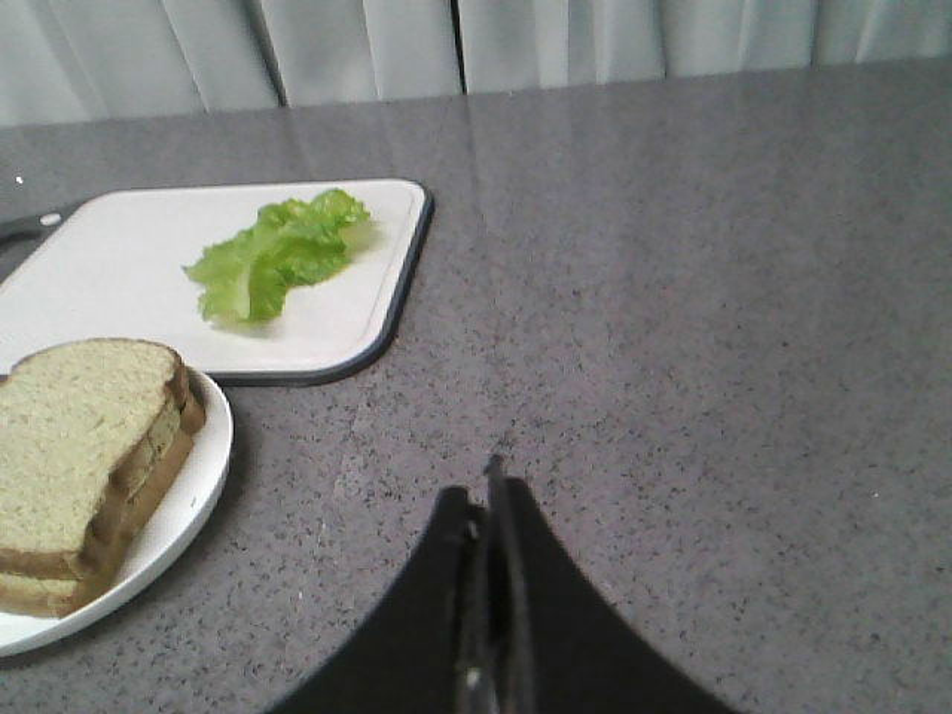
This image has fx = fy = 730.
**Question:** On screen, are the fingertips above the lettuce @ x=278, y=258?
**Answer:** no

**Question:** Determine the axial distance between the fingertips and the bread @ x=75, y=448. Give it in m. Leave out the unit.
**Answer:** 0.214

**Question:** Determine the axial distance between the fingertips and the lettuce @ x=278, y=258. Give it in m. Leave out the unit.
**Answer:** 0.395

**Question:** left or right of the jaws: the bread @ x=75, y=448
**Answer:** left

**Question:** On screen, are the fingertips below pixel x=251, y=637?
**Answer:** no

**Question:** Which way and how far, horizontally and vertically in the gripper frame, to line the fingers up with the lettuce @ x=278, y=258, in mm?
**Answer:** left: 139, then down: 54

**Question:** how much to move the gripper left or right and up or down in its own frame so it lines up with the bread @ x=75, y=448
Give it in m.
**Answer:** left: 0.195, then down: 0.102

